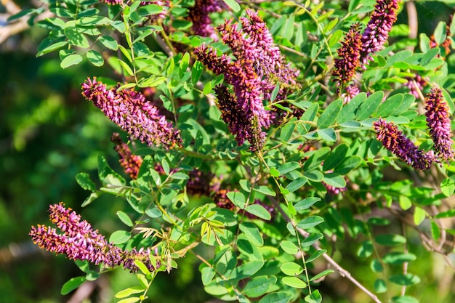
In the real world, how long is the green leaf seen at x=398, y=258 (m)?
It's about 0.038 meters long.
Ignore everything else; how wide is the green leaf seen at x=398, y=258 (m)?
It measures about 0.015 meters.
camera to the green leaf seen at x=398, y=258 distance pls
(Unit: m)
Roughly 0.901 meters.
